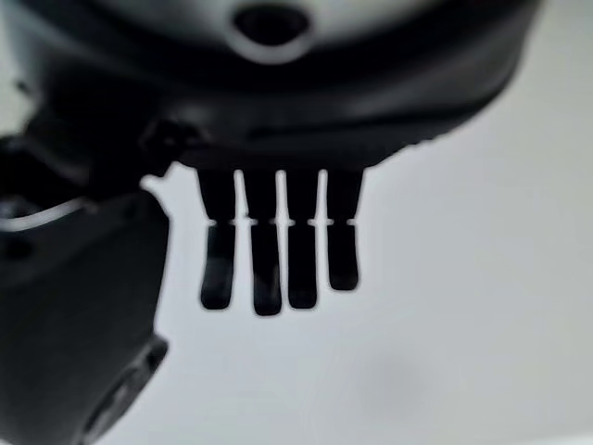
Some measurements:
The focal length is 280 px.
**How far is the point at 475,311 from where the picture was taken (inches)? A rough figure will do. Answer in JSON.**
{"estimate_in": 18}

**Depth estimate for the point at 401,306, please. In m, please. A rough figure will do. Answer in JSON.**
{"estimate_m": 0.49}

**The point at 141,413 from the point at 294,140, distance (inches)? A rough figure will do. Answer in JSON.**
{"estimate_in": 26}

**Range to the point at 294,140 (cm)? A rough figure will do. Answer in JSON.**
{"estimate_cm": 7}

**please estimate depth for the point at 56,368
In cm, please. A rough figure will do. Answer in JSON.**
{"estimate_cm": 6}

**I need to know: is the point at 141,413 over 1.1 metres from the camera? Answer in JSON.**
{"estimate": false}

